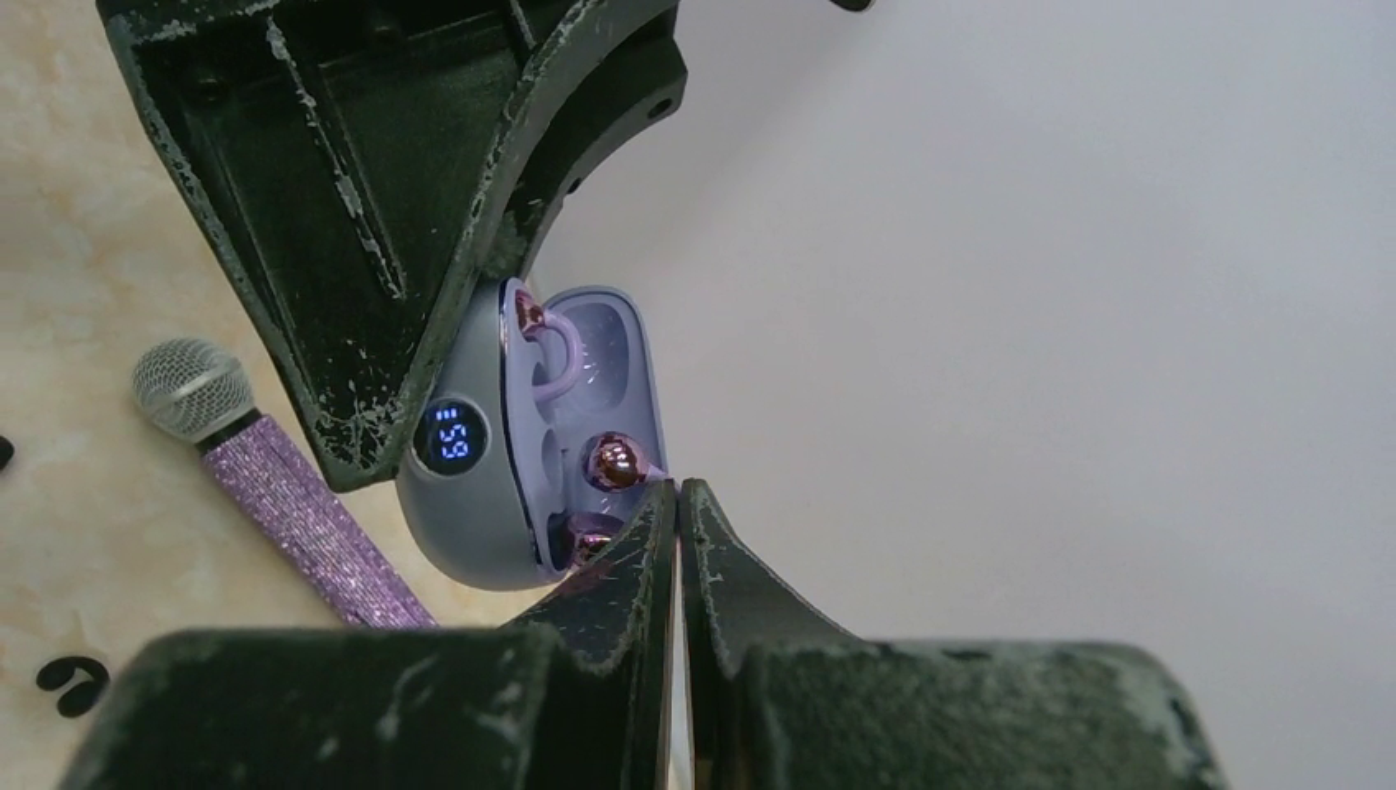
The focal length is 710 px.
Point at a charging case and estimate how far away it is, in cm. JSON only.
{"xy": [491, 484], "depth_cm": 13.4}
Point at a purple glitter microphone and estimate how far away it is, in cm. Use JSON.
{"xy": [191, 385], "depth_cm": 35.4}
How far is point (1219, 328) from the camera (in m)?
0.49
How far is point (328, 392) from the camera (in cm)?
12.8
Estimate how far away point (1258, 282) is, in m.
0.48
